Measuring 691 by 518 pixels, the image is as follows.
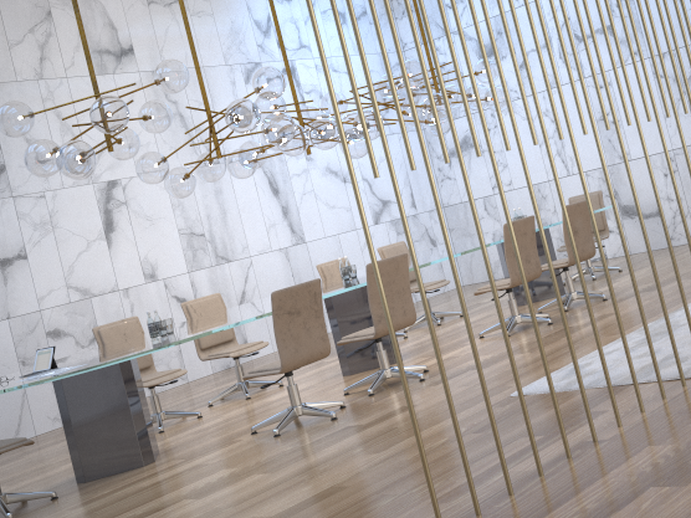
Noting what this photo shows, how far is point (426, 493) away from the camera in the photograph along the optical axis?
17.2 ft

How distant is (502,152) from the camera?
16.0 m

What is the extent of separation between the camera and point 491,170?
53.2 feet

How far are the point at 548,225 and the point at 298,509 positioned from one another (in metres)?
6.00

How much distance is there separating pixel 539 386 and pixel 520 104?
919 centimetres

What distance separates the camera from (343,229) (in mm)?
15377

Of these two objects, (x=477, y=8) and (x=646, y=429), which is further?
(x=477, y=8)

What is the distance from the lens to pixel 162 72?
8864 mm

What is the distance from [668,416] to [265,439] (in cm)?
331

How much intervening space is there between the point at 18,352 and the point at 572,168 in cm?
776

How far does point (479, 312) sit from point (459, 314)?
0.23 m

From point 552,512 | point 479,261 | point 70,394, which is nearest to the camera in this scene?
point 552,512

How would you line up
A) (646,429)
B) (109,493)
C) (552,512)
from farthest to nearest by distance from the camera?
(109,493), (646,429), (552,512)

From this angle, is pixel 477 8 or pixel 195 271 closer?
pixel 195 271

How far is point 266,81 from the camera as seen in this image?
9.06 metres

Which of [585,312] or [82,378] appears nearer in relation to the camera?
[82,378]

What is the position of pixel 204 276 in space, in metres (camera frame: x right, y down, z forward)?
(-1.71, 0.20, 13.59)

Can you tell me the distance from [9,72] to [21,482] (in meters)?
5.12

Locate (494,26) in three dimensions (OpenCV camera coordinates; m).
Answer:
(2.15, -3.36, 15.67)

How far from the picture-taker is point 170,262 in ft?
43.5

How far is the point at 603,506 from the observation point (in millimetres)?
4325

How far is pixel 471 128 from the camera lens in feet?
16.6

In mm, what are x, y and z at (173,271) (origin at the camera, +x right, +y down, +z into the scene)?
(-2037, 138, 13274)
